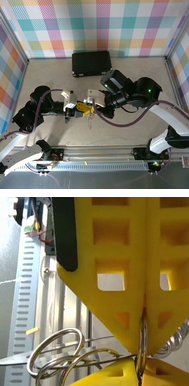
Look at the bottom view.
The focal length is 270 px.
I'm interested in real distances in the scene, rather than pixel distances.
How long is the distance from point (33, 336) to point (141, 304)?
41.1 cm

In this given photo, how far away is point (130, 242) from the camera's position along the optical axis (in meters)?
0.077

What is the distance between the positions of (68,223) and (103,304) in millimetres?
26

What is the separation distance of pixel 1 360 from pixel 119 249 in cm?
43.6

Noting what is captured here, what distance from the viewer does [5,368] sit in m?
0.464

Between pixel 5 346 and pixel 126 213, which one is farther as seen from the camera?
pixel 5 346

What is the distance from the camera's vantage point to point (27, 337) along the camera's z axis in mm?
471

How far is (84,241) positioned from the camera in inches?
3.05

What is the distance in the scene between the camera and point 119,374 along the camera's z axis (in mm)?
83

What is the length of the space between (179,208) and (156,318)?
35 mm

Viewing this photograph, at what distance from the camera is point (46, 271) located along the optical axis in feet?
1.612

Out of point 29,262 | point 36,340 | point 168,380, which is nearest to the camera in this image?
point 168,380

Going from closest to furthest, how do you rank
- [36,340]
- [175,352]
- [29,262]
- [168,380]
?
[168,380], [175,352], [36,340], [29,262]

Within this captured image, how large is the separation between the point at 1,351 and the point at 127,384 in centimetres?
43.4

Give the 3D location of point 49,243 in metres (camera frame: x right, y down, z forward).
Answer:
(-0.080, -0.089, 0.497)

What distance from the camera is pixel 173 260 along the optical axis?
79 millimetres

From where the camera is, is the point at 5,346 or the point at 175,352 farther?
the point at 5,346

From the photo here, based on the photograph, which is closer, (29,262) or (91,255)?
(91,255)

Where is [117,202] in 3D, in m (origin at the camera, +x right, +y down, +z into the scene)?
(0.007, -0.028, 0.082)

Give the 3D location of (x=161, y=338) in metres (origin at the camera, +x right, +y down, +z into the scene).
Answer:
(0.022, 0.015, 0.085)

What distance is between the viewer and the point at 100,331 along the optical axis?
45.9 centimetres

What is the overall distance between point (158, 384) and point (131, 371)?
11 mm

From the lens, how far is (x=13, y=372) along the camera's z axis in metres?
0.460
